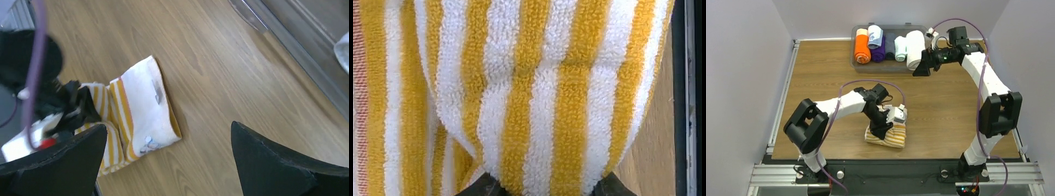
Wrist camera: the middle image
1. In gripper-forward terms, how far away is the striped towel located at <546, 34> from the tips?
0.6 cm.
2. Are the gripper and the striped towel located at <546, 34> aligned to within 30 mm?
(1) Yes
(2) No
(2)
